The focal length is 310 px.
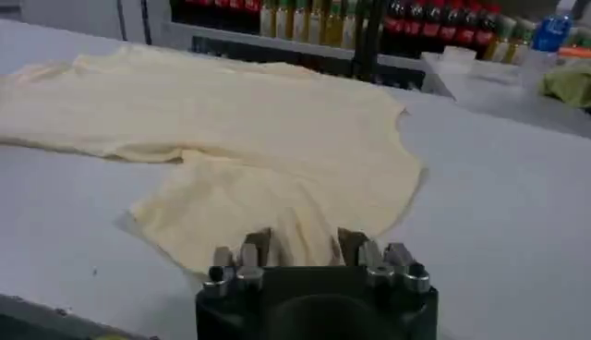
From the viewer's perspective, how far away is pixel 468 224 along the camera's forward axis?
0.258 meters

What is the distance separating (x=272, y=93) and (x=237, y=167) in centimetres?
20.1

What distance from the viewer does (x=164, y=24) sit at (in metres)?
1.387

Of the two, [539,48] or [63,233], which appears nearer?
[63,233]

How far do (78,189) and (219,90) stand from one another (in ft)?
0.819

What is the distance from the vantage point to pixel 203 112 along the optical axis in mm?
378

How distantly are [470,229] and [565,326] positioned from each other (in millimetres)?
84

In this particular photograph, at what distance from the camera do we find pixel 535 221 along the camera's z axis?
0.273 metres

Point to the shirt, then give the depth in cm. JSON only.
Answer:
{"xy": [240, 120], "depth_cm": 37.0}

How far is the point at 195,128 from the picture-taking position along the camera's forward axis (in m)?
0.337

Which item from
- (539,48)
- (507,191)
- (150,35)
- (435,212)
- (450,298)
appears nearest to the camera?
(450,298)

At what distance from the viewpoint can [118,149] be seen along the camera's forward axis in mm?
285

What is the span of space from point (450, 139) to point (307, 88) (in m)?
0.224

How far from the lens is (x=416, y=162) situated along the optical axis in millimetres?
328

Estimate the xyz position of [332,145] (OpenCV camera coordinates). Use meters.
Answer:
(0.038, -0.034, 0.345)

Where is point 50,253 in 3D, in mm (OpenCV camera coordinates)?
(-156, 49, 190)

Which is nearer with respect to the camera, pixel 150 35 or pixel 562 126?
pixel 562 126

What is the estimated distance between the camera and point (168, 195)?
0.239 metres
